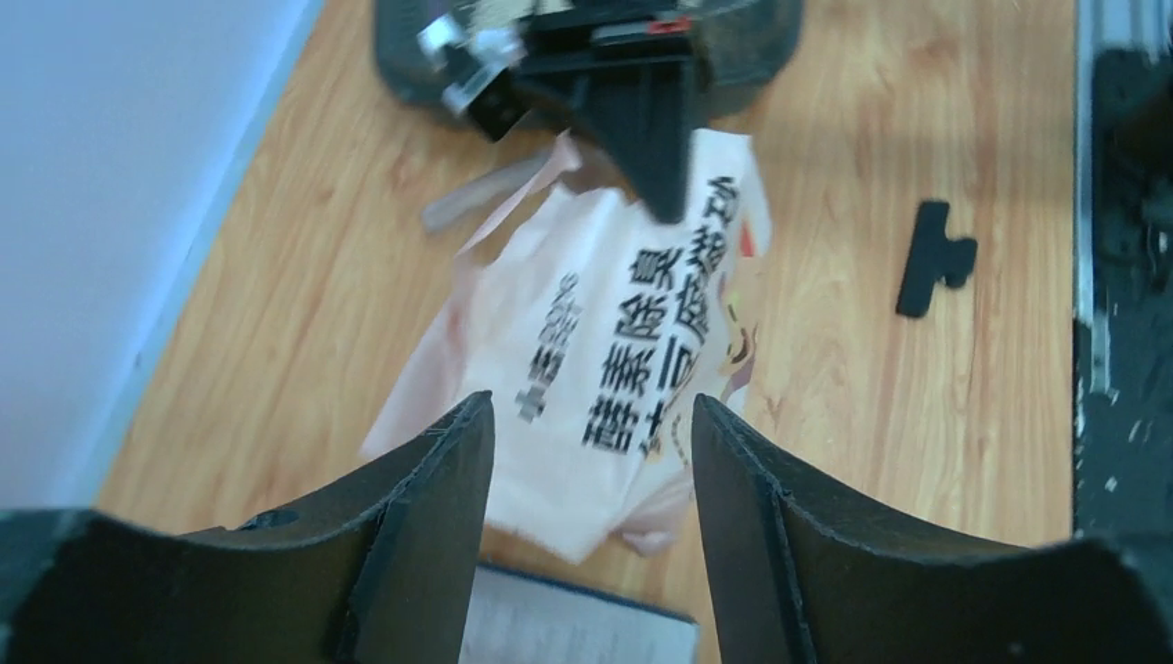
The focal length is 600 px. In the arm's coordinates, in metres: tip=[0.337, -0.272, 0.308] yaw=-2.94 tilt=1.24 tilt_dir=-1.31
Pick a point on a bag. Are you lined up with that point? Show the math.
Bag: pixel (588, 325)
Going straight down, the gripper lands at: (631, 468)
Gap right in the picture ≈ -0.019 m
Gap up in the picture ≈ 0.063 m
Picture right, in the arm's axes = (cos(yaw), sin(yaw)) = (cos(-2.94), sin(-2.94)) = (-0.980, -0.200)
Picture up, in the arm's axes = (-sin(yaw), cos(yaw)) = (0.200, -0.980)
Move = gap right × picture right + gap up × picture up = -0.019 × (-0.980, -0.200) + 0.063 × (0.200, -0.980) = (0.031, -0.058) m
Target = tip + move = (0.337, -0.272) + (0.031, -0.058) = (0.368, -0.330) m
Distance to move = √(0.031² + (-0.058)²) = 0.066 m
Lined up (within 0.02 m)? 0.066 ≥ 0.02, so no
